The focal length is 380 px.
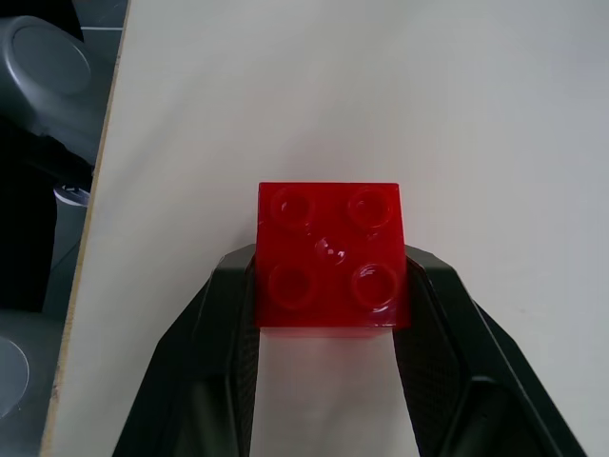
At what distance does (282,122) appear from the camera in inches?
5.42

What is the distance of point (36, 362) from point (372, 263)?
0.26m

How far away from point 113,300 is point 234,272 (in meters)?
0.06

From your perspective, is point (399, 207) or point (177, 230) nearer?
point (399, 207)

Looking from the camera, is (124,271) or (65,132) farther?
(65,132)

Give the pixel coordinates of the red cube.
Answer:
(329, 254)

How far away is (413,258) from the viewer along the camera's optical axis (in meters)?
0.08

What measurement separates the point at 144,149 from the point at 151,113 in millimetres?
16

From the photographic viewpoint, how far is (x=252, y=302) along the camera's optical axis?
76mm

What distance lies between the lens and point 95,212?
0.402ft

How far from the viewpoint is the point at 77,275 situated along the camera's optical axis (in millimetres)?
116

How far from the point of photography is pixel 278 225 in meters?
0.08

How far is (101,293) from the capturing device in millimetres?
112

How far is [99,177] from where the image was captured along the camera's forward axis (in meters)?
0.13

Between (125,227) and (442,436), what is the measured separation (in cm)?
10.6

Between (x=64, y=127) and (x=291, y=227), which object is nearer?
(x=291, y=227)

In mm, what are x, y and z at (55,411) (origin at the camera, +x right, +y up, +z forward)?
(-66, -49, 100)

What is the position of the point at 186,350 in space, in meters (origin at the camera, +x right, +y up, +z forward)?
(-0.019, -0.020, 0.061)
